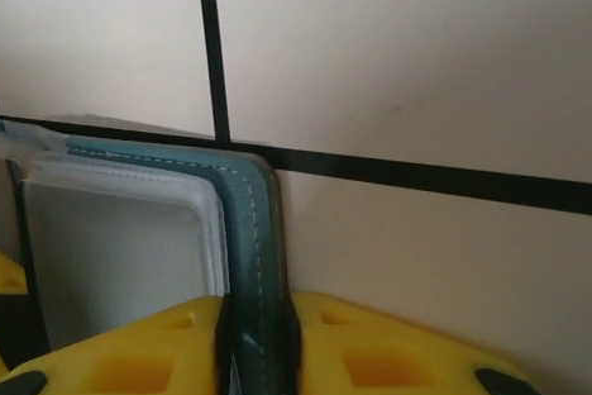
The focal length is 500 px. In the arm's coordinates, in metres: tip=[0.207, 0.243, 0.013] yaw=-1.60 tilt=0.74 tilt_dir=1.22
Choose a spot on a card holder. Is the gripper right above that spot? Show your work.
Card holder: pixel (254, 257)
Where the gripper would land: (258, 320)
Offset right in the picture ~ 0.000 m
Offset up in the picture ~ 0.013 m
Picture right, in the arm's axes = (cos(yaw), sin(yaw)) = (cos(-1.60), sin(-1.60)) = (-0.029, -1.000)
Picture up, in the arm's axes = (-sin(yaw), cos(yaw)) = (1.000, -0.029)
Move = offset right * picture right + offset up * picture up = 0.000 * (-0.029, -1.000) + 0.013 * (1.000, -0.029) = (0.013, 0.000) m
Goal = tip + move = (0.207, 0.243) + (0.013, 0.000) = (0.220, 0.243) m
Length of the move = sqrt(0.013**2 + 0.000**2) = 0.013 m
Lined up (within 0.02 m)? 0.013 < 0.02, so yes
